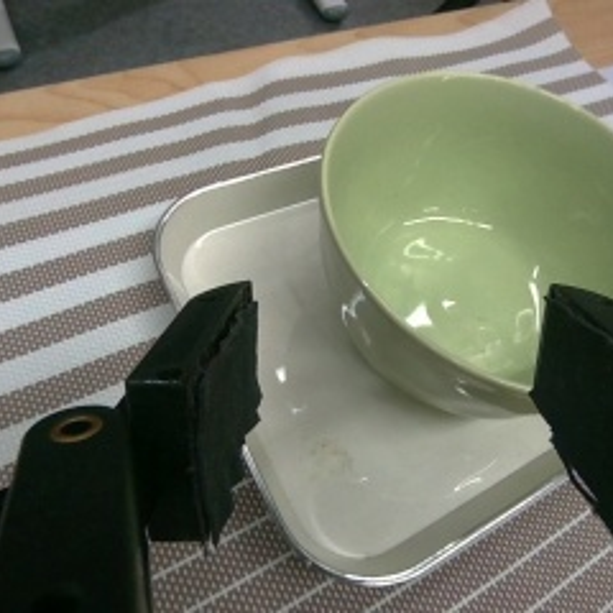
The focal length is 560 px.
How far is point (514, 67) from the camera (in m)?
0.31
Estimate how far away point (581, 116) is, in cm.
18.9
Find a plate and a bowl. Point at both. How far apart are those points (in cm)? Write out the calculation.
Plate: at (389, 478), depth ≈ 18.0 cm
Bowl: at (491, 197), depth ≈ 21.4 cm
Gap across the image ≈ 10.7 cm
Depth gap = 21.4 − 18.0 = 3.4 cm
Distance = √(gap across the image² + depth gap²) = √(10.7² + 3.4²) = 11.2 cm
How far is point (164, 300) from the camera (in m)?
0.20
